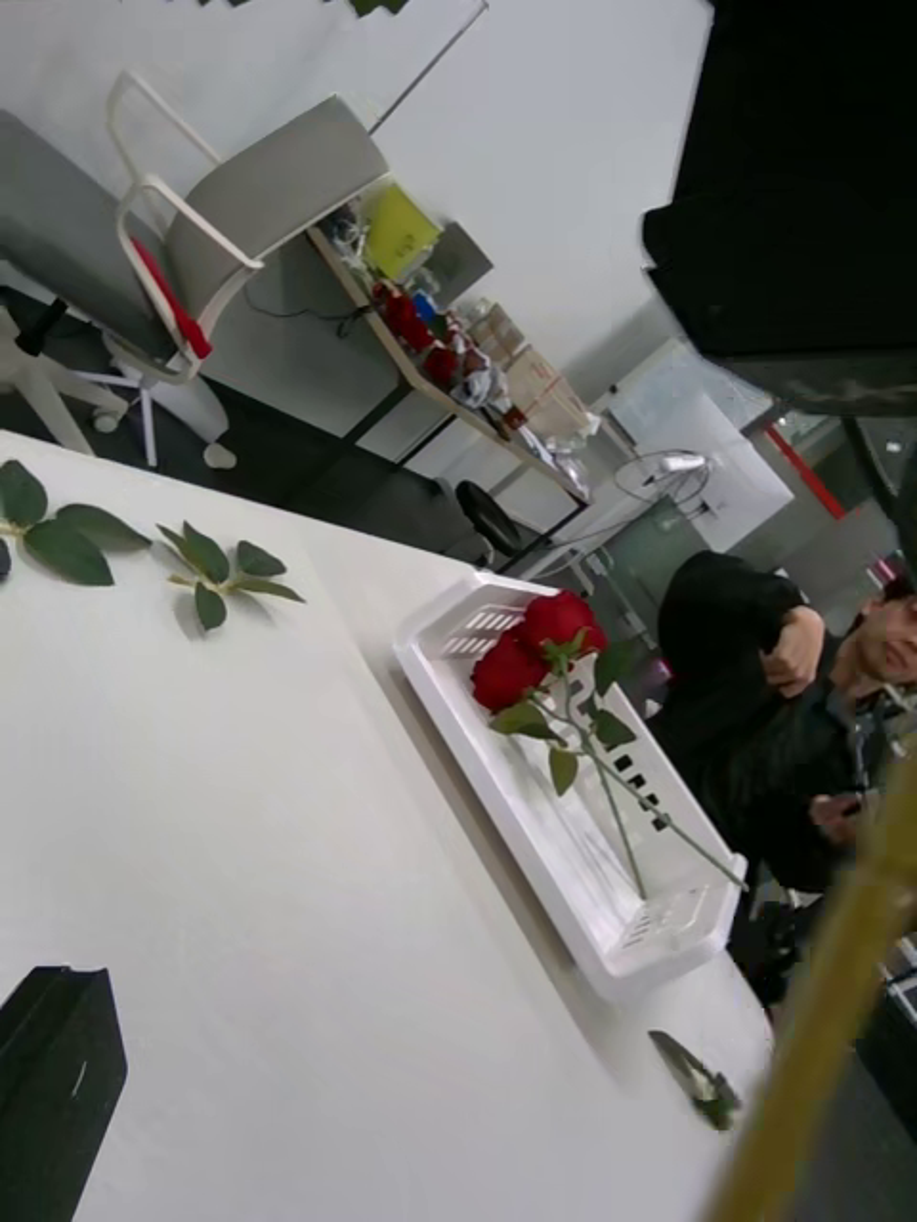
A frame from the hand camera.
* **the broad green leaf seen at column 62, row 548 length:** 5.6 centimeters
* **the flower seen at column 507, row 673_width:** 7.3 centimeters
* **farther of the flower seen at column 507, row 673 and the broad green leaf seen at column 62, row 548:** the flower
